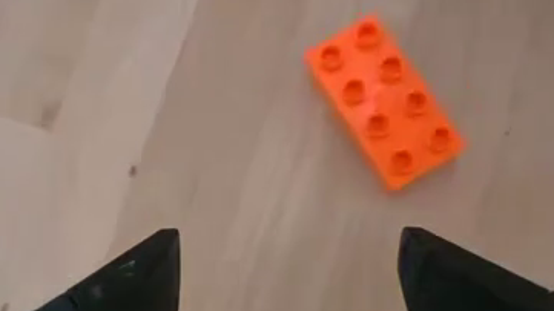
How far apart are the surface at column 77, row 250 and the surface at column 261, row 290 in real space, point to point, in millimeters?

I'd say 81mm.

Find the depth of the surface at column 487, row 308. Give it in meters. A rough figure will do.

0.07m, roughly.

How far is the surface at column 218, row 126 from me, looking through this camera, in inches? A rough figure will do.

Depth: 8in.

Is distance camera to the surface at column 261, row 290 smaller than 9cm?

No

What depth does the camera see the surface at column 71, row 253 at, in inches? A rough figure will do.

It's about 8in away.

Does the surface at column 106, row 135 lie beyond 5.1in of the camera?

Yes

